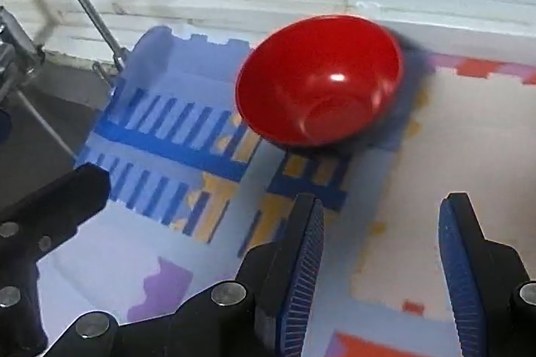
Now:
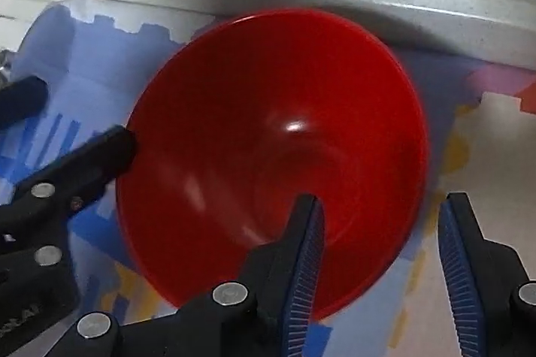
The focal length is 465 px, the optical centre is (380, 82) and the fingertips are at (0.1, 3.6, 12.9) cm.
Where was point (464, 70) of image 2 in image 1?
[431, 57]
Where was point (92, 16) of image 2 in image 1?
[188, 34]
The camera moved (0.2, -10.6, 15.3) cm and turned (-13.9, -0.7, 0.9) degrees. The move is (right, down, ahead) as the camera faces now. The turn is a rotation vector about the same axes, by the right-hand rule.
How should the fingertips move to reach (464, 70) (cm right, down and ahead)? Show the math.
Match in image 1: (431, 57)
Lens distortion: small
Without the rotation = (431, 57) rotated by (13.9, 0.7, -0.9) degrees = (438, -61)
Shift in y = -61 - 70 = -131 px
Pixels from centre = -61 - 82 = -143 px
Depth = (focal length · move down - pixels from centre · move ahead) / shift = (465 · (-10.6) - (-143) · 15.3) / (-131) = (-4929 - (-2187.9)) / (-131) = -2741.1 / (-131) = 20.9 cm
Right of the camera = (x - centre x) · depth / focal length = (464 - 380) · 20.9 / 465 = 3.8 cm
Down from the camera = (y - centre y) · depth / focal length = (70 - 82) · 20.9 / 465 = -0.5 cm
From the fingertips = (right, down, depth) - fingertips = (3.8, -0.5, 20.9) - (0.1, 3.6, 12.9) = (3.7, -4.1, 8.0) cm
Between the fingers? no
